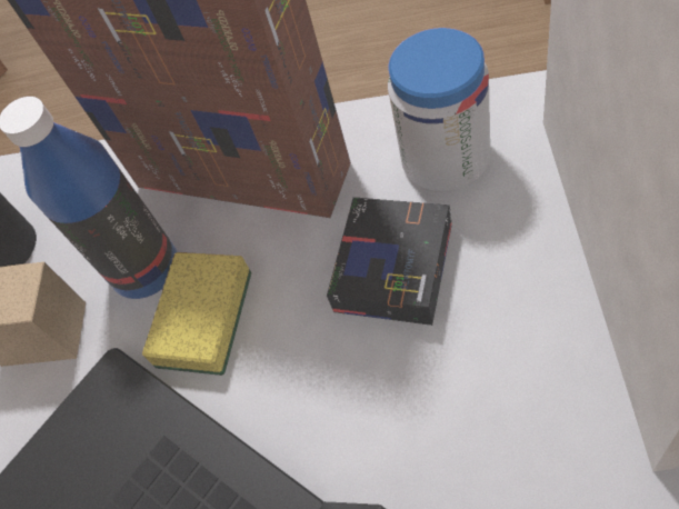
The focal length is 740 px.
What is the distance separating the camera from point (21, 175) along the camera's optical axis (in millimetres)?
706

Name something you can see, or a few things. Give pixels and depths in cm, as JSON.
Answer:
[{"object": "bottle", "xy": [89, 200], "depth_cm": 50.0}, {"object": "sponge", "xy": [198, 313], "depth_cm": 55.6}, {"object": "box", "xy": [19, 315], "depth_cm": 53.4}]

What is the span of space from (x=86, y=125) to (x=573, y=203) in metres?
1.744

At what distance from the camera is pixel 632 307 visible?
0.445 metres

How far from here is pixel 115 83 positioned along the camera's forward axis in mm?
539

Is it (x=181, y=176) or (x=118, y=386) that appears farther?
(x=181, y=176)

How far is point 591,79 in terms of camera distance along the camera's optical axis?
1.471ft

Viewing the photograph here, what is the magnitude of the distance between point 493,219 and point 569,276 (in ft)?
0.243

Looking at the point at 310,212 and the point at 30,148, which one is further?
the point at 310,212

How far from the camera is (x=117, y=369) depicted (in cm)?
56.1

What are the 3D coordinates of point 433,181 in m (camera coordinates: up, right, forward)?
(0.057, 0.075, 0.589)

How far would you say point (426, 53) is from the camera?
53.2 cm

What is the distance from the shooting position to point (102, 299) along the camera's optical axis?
2.009 ft

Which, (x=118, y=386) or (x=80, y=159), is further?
(x=118, y=386)

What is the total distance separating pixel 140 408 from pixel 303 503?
5.71 inches

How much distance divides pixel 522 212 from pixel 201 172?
260 millimetres

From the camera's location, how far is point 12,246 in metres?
0.630

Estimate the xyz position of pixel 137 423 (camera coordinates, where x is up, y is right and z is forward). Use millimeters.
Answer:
(-123, -147, 534)
